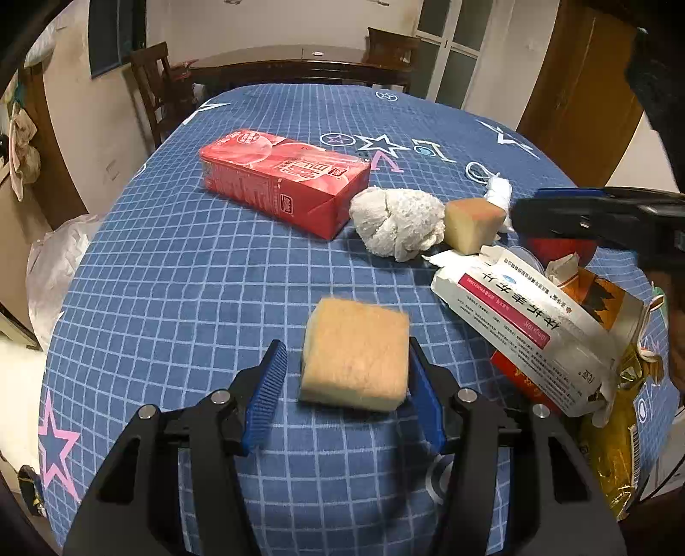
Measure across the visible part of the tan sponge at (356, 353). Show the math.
Real span ≈ 4.3 cm
Edges: (350, 407), (363, 302)
Span in pixels = √((363 - 350)² + (407 - 302)²) = 106 px
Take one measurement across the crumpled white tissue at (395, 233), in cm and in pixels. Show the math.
Real span ≈ 4.2 cm
Edges: (393, 258), (399, 188)
Span in pixels = √((399 - 393)² + (258 - 188)²) = 70 px
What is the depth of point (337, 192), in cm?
14.5
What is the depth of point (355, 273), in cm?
15.5
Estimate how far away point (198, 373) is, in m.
0.109
